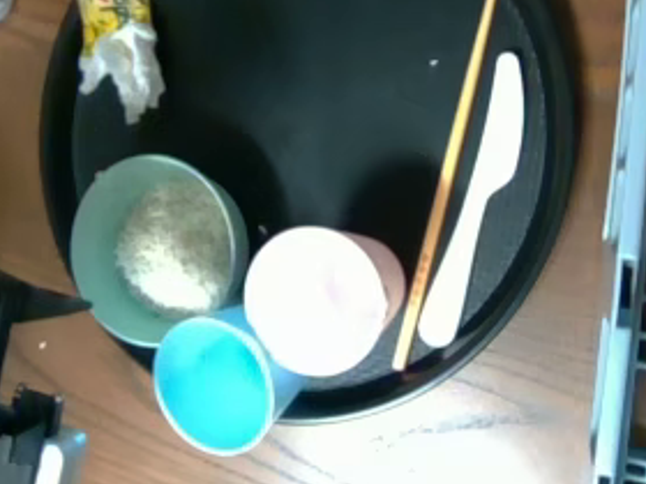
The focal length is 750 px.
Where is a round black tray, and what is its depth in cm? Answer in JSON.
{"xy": [319, 8], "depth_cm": 47.9}
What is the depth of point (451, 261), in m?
0.442
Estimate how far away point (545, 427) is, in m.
0.431
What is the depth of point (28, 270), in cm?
56.4
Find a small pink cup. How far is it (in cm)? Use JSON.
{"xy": [324, 284], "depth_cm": 38.6}
